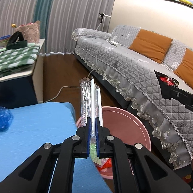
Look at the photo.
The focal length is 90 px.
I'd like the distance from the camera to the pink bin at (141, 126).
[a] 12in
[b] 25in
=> [a]
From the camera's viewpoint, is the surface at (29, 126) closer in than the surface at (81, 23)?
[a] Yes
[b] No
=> [a]
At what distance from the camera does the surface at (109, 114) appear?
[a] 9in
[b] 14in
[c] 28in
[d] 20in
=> [b]
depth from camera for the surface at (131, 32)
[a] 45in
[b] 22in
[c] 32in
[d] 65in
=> [a]
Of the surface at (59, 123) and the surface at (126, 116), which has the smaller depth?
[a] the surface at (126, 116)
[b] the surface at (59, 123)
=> [b]
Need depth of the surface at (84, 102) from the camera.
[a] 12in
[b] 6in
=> [b]
